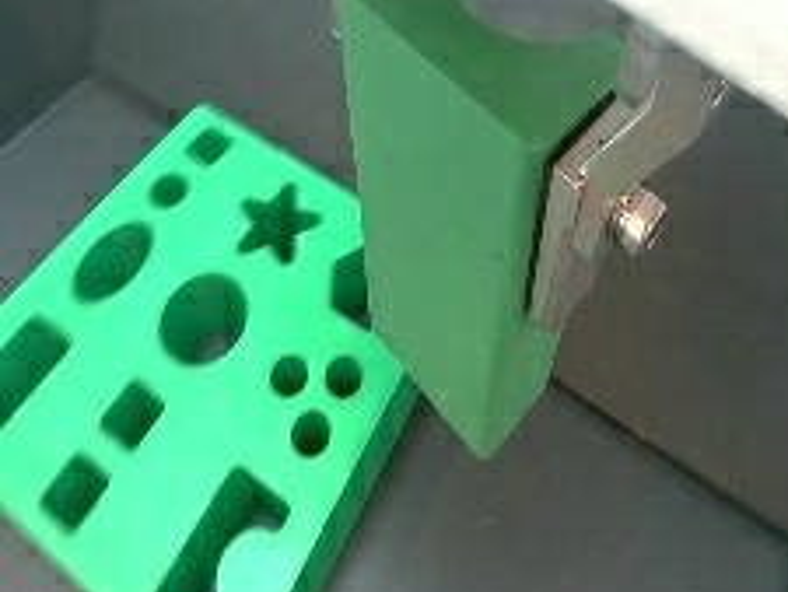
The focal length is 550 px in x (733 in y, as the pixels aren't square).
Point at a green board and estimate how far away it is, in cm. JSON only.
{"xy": [201, 408], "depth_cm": 30.3}
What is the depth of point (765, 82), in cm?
6.8
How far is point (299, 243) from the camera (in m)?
0.359
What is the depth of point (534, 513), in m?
0.336
